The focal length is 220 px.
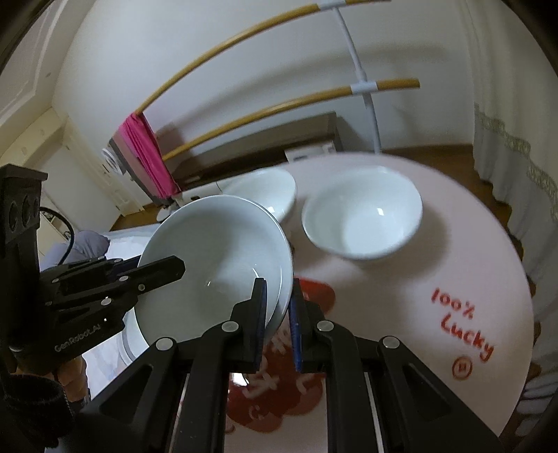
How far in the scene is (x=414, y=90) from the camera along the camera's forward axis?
0.86 metres

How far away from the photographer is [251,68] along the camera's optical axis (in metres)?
1.03

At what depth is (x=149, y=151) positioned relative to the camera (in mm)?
1321

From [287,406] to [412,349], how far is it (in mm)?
113

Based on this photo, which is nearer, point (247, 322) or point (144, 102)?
point (247, 322)

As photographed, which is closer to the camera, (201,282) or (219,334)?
(219,334)

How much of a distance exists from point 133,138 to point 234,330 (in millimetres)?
1748

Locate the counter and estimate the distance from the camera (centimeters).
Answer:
[453, 251], 15.6 centimeters

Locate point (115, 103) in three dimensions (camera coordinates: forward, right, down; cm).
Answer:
(133.2, -149.7, -119.7)

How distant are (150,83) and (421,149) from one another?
2.06 m

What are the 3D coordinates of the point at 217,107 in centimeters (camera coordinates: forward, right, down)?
(129.8, -40.7, -86.4)

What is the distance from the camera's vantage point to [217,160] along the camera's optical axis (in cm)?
136.4

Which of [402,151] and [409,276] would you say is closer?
[409,276]

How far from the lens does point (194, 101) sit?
4.197 feet

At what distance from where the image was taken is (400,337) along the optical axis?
13.9 centimetres

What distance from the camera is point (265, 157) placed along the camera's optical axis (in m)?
1.21

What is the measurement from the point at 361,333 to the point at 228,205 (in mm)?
149

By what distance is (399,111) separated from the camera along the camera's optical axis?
1009 mm
